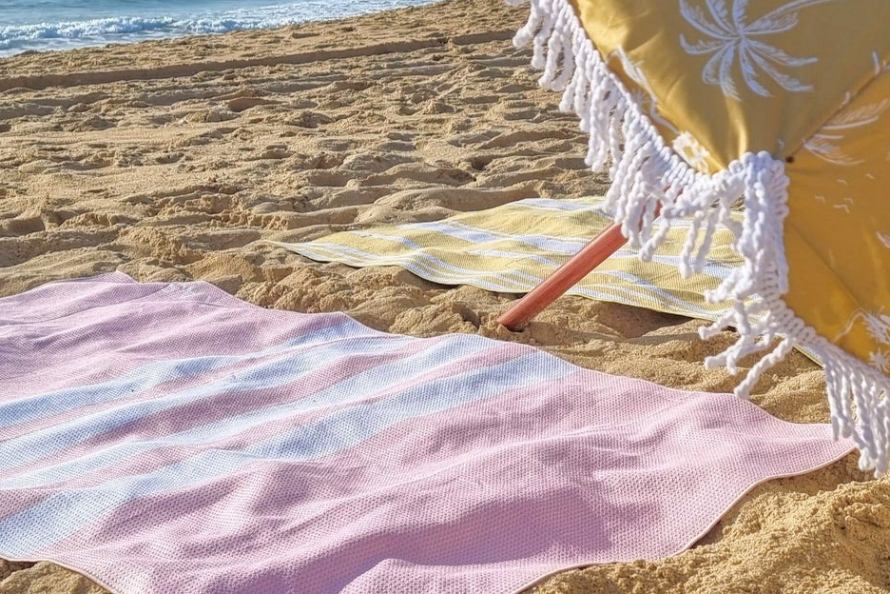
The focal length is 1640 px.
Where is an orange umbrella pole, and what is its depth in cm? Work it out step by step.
Pixel: (563, 278)
Edges: (506, 326), (624, 230)
Apparent span = sqrt((624 - 506)^2 + (326 - 230)^2) = 152 px
Actual span: about 22.6 cm
Distance = focal length * actual span / apparent span = 1640 * 22.6 / 152 = 243.8 cm
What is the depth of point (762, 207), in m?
1.400
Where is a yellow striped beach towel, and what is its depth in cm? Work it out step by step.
Pixel: (533, 256)
Edges: (285, 245), (729, 271)
Apparent span = sqrt((729 - 285)^2 + (271 - 245)^2) = 445 px
Actual span: about 79.8 cm
Distance = focal length * actual span / apparent span = 1640 * 79.8 / 445 = 294.1 cm
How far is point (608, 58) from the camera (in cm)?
146.5
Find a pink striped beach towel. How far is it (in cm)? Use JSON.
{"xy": [252, 460], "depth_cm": 212.1}
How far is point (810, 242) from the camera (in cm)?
143.3
